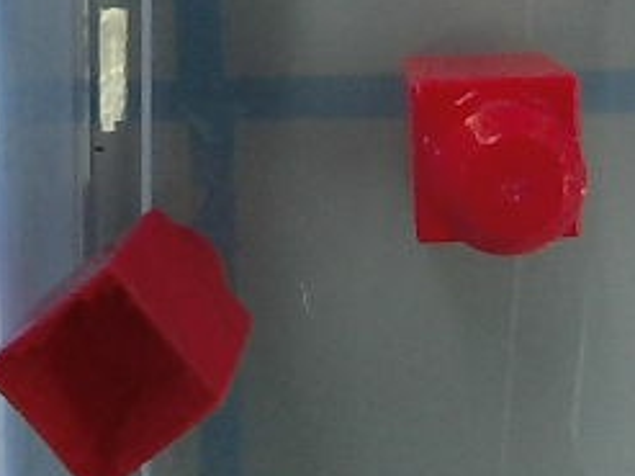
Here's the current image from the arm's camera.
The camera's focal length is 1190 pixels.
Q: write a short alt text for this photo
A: Two red blocks, one with a round stud facing up and one tilted to show its open side, on a gray surface with blue lines.
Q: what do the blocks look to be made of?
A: They look like shiny molded plastic.
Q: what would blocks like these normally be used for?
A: They look like toy building blocks, normally used for stacking and snapping together.
Q: Width of the hollow red cube-like block at column 119, row 346 please. Use a full sentence.
A: Side to side, the width of the hollow red cube-like block at column 119, row 346 is about 3.3 centimeters.
